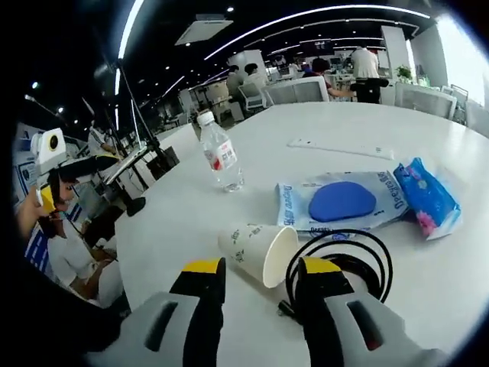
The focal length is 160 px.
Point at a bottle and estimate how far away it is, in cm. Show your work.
Location: (219, 152)
Edge pixels: (206, 157), (232, 146)
Size in pixels = √((232 − 206)² + (157 − 146)²) = 28 px
Actual size ≈ 5.5 cm
Depth = focal length × actual size / size in pixels = 160 × 5.5 / 28 = 31.4 cm
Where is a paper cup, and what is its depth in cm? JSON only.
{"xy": [262, 248], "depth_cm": 16.7}
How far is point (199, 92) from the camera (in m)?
4.82
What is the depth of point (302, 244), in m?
0.22
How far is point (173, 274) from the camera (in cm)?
22.9
